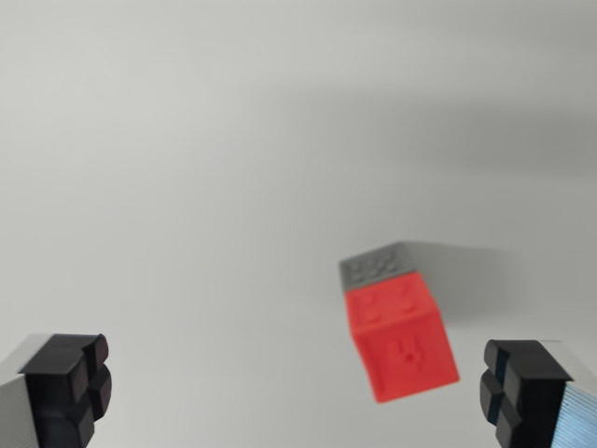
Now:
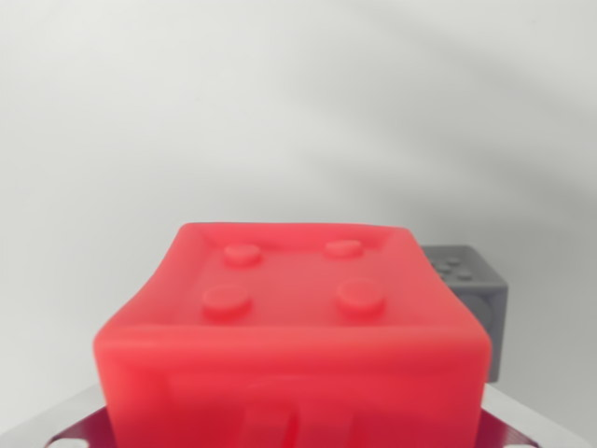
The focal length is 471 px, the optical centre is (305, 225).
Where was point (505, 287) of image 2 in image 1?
[414, 270]
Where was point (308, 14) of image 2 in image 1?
[236, 133]
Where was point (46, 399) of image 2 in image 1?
[160, 427]
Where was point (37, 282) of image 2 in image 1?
[129, 352]
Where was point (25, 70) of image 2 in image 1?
[79, 226]
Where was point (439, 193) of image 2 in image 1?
[366, 213]
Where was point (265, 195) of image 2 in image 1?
[252, 252]
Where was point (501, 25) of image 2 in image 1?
[362, 95]
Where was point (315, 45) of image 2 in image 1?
[248, 150]
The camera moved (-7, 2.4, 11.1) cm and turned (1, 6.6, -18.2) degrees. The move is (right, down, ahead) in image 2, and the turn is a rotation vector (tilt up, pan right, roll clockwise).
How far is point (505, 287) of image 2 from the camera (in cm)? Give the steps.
Match in image 1: (414, 270)
Lens distortion: small
With the camera's turn undone = (414, 270) rotated by (-1, -6.6, 18.2) degrees = (339, 300)
Parallax in x = 339 - 505 = -166 px
Pixels from centre = 339 - 305 = 34 px
Depth = (focal length * move right - pixels from centre * move ahead) / parallax = (471 * (-7) - 34 * 11.1) / (-166) = (-3297 - 377.4) / (-166) = -3674.4 / (-166) = 22.1 cm
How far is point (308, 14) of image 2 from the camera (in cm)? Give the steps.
Match in image 1: (236, 133)
Lens distortion: small
With the camera's turn undone = (236, 133) rotated by (-1, -6.6, 18.2) degrees = (212, 114)
Parallax in y = 114 - 14 = 100 px
Pixels from centre = 114 - 225 = -111 px
Depth = (focal length * move down - pixels from centre * move ahead) / parallax = (471 * 2.4 - (-111) * 11.1) / 100 = (1130.4 - (-1232.1)) / 100 = 2362.5 / 100 = 23.6 cm
